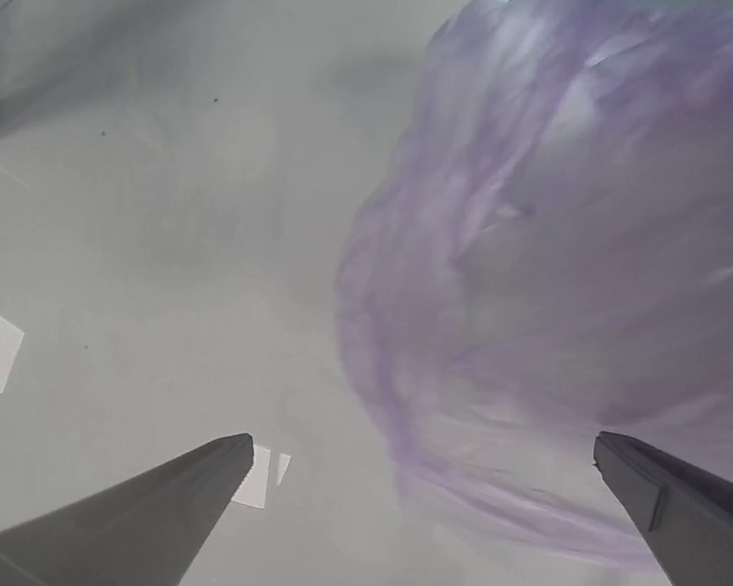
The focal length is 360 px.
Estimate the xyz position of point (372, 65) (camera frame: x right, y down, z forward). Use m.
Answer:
(0.001, -0.191, 0.273)

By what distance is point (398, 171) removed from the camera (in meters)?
0.277

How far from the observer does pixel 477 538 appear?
0.284m

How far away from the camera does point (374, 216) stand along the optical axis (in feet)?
0.877

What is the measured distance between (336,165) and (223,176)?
8.0cm

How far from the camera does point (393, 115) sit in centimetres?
27.9

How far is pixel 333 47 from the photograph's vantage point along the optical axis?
0.854 ft

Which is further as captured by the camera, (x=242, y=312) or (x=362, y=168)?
(x=362, y=168)

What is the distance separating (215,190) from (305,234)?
0.217 feet

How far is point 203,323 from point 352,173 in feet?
0.479

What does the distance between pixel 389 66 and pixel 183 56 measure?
0.547 ft

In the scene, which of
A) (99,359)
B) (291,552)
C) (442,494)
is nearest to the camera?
(99,359)

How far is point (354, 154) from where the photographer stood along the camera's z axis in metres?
0.263

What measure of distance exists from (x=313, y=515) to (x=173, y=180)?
23.8 cm

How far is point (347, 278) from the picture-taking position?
25.6 centimetres

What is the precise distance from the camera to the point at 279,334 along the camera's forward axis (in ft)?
0.773

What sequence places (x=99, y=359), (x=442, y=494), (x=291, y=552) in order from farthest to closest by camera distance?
(x=442, y=494)
(x=291, y=552)
(x=99, y=359)

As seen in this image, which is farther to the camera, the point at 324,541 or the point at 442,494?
the point at 442,494

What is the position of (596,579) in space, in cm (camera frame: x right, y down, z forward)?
(28.9, 39.4, 35.5)

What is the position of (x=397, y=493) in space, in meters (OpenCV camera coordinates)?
(0.020, 0.152, 0.257)

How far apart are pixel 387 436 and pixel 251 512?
0.351 feet

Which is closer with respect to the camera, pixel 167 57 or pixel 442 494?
pixel 167 57

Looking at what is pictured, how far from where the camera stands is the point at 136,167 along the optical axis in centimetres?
20.4
